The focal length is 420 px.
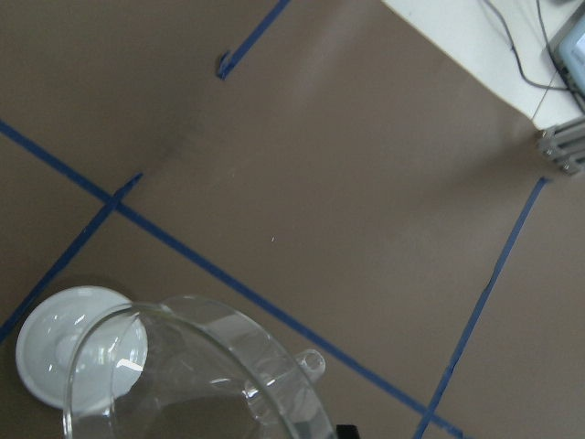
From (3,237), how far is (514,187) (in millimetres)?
573

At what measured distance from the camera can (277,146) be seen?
469 mm

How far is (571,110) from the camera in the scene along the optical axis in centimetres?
72.5

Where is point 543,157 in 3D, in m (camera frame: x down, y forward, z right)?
(-0.085, 0.563, 0.334)

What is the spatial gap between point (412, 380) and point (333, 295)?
130 millimetres

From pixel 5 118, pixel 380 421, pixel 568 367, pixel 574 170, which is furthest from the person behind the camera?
pixel 574 170

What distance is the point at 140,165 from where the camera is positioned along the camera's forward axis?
1.402ft

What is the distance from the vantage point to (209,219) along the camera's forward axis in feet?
1.435

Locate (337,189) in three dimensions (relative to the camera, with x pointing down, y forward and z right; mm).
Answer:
(-36, 480, 51)

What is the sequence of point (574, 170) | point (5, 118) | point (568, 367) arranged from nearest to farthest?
point (5, 118) < point (568, 367) < point (574, 170)

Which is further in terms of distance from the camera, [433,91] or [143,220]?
[433,91]

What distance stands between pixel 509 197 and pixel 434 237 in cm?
12.4

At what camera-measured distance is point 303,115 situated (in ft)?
1.582

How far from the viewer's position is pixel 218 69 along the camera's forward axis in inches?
18.26

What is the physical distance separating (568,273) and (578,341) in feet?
0.283

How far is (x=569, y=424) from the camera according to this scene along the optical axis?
51.1 centimetres

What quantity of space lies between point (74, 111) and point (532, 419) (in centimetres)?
61.1

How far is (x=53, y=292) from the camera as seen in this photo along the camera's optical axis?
0.391m

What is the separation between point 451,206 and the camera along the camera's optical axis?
1.692 feet

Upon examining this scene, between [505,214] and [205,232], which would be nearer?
[205,232]

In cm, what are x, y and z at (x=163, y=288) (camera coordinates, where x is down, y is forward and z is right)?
(6.6, 41.5, -12.7)

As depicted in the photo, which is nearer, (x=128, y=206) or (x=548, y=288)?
(x=128, y=206)

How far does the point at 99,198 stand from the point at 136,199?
34mm
